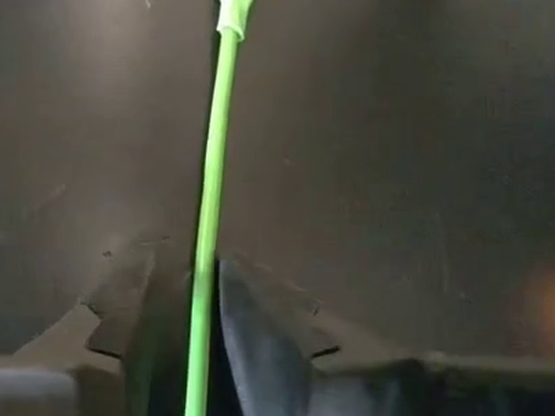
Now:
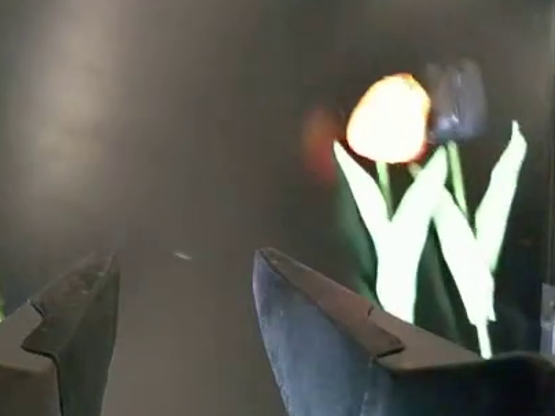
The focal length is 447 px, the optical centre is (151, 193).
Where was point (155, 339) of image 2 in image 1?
out of view
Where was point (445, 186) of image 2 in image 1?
out of view
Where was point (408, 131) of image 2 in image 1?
out of view
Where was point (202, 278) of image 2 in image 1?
out of view
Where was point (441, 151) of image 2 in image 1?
out of view
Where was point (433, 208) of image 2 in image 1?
out of view
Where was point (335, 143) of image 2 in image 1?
out of view
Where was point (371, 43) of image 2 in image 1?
out of view
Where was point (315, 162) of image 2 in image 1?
out of view
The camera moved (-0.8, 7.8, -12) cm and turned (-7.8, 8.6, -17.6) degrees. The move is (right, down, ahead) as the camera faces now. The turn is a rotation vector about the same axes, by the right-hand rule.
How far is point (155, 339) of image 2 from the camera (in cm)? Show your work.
In image 1: out of view, so can't triangulate
Depth by eye ≈ 20.4 cm
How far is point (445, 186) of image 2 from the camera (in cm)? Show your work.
In image 1: out of view, so can't triangulate
Depth by eye ≈ 25.5 cm
